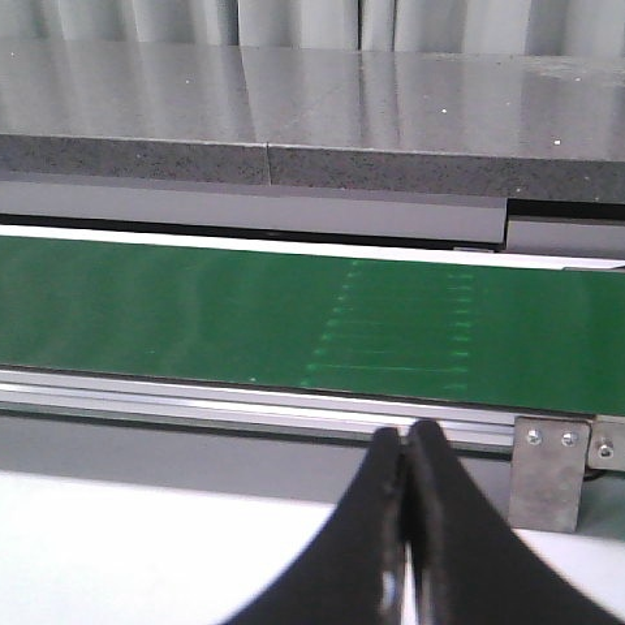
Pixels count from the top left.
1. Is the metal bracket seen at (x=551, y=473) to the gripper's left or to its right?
For the metal bracket seen at (x=551, y=473), it's right.
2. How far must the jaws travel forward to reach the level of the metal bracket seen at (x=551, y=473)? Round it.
Roughly 16 cm.
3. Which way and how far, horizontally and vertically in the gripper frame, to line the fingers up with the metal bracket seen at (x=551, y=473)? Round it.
You'd move 7 cm right and 12 cm down.
